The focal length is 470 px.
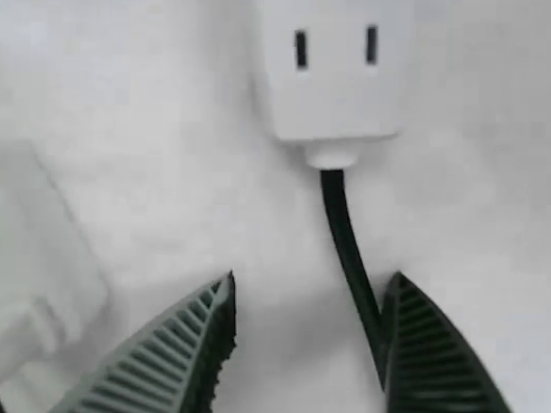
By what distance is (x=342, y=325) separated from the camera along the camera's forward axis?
0.141 m

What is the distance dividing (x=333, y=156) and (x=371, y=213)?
0.074 feet

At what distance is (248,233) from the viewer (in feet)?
0.425

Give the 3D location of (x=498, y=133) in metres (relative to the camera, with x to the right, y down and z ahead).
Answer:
(0.055, -0.018, 0.118)

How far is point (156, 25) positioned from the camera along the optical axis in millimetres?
108

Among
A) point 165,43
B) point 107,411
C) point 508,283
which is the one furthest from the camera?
point 508,283

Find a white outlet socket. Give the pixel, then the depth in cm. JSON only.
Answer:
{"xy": [335, 49], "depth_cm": 10.0}

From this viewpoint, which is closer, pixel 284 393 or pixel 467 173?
pixel 467 173

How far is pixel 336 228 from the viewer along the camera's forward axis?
0.125 meters

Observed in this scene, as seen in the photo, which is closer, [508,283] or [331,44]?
[331,44]

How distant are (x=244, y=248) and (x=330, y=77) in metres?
0.053

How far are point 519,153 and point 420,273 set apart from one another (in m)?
0.040

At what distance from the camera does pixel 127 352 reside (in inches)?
3.71

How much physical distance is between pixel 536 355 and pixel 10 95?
164 mm

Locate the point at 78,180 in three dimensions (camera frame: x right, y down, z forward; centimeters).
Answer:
(-5.2, -0.7, 12.4)

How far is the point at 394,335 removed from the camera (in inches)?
4.10

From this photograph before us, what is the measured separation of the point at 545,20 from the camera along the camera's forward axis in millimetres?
108

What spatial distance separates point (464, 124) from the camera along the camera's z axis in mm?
117
